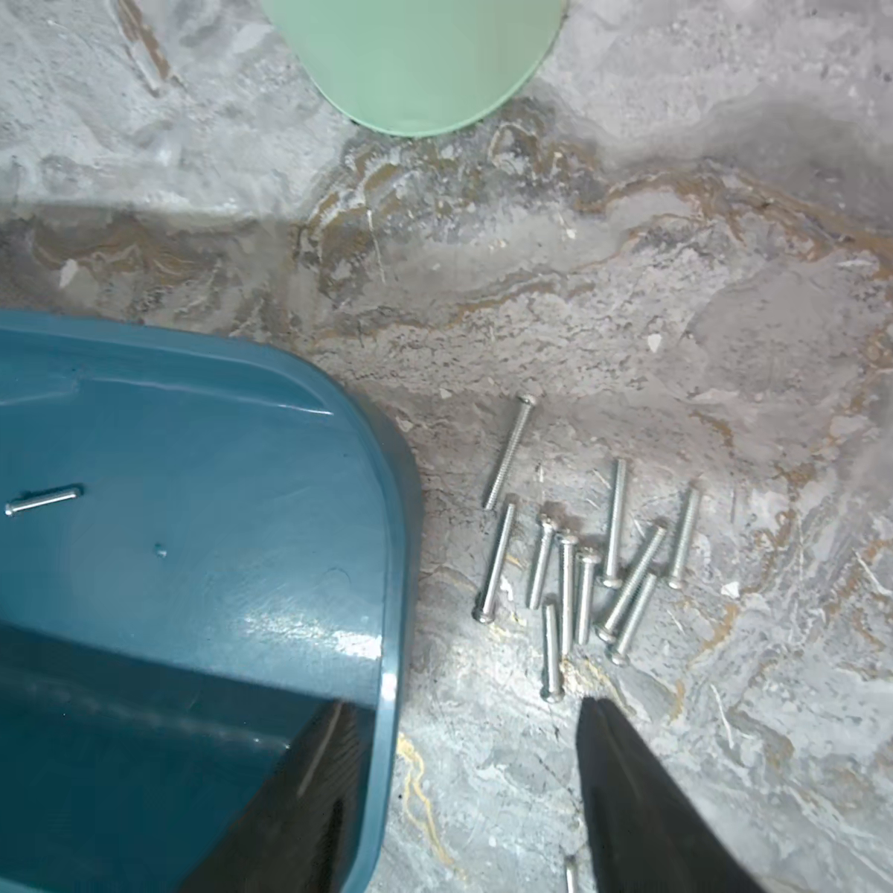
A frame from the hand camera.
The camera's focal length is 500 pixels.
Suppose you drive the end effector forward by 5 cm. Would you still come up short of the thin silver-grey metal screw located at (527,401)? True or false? True.
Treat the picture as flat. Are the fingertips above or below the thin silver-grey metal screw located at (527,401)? Below.
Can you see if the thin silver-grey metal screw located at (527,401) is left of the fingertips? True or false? False.
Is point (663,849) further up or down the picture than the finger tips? Down.
